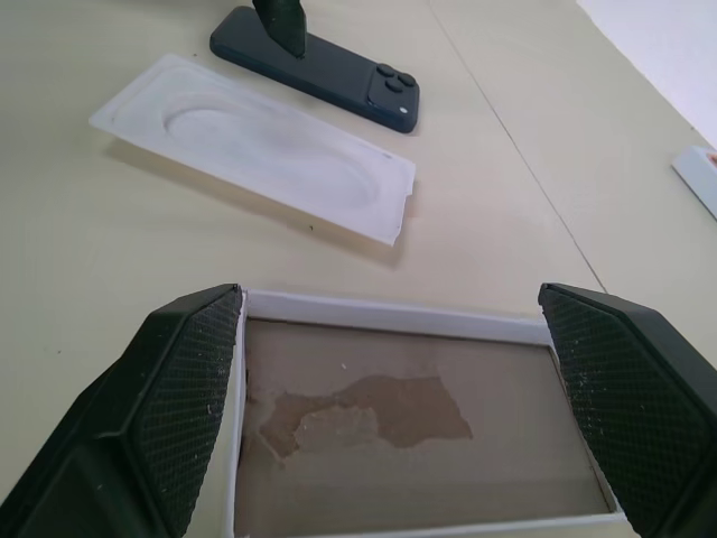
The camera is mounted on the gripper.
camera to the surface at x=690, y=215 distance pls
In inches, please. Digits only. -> 16.3
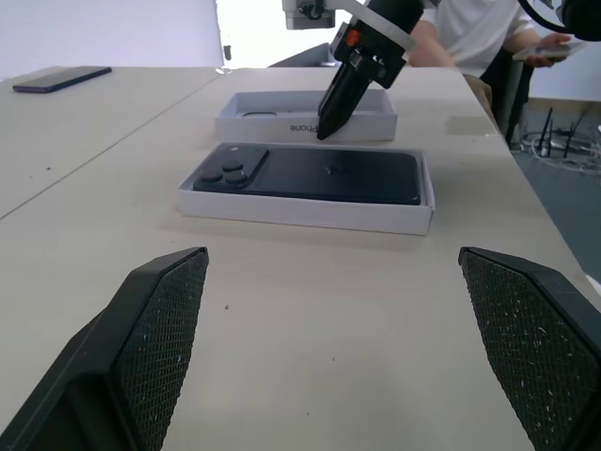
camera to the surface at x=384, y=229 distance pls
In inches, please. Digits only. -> 9.3
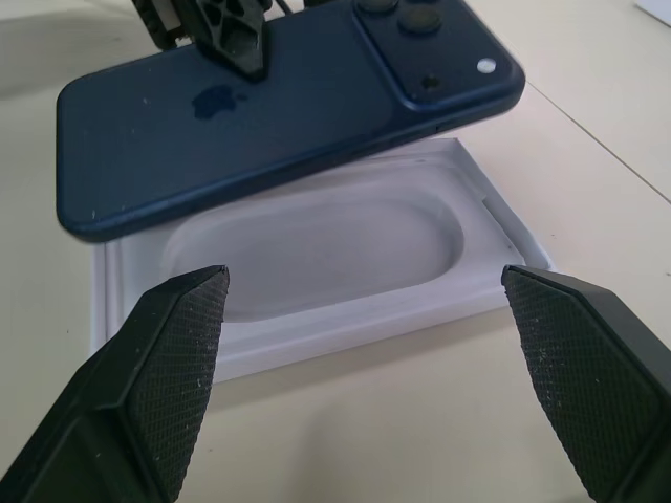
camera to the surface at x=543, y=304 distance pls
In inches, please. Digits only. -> 3.3
